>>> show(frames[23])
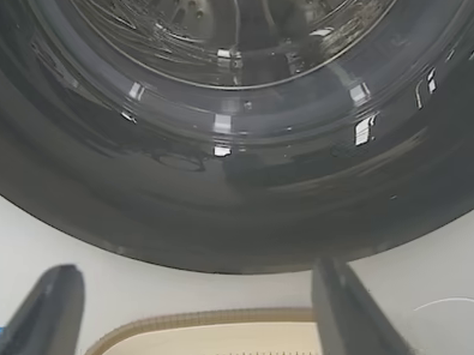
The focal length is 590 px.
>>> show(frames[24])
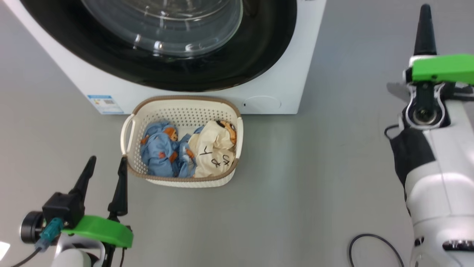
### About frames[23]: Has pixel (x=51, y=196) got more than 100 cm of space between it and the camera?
no

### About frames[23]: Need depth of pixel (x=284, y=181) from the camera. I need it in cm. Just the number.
42

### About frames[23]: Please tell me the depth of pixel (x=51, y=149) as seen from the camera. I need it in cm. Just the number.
39

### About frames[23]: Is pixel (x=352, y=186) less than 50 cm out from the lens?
yes

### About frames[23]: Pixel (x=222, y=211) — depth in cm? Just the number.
42

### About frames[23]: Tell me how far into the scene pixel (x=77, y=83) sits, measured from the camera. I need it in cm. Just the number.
39

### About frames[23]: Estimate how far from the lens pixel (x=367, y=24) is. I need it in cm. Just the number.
43

